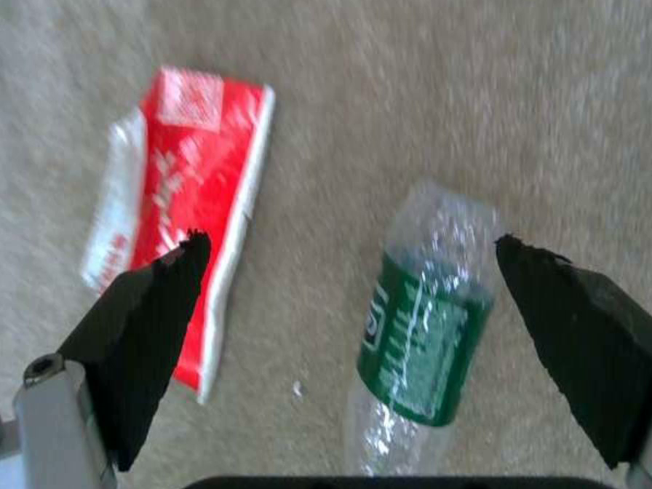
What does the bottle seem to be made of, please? Clear plastic
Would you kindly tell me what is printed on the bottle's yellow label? The bottle's label is actually green, and it has white or pale printing that is too blurry to read clearly.
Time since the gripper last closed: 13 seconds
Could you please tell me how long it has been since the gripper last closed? 13 seconds
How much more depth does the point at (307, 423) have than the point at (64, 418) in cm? 18.8
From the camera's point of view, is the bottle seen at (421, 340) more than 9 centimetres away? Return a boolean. True
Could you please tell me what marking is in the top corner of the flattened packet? There is a pale square that looks like a QR code.
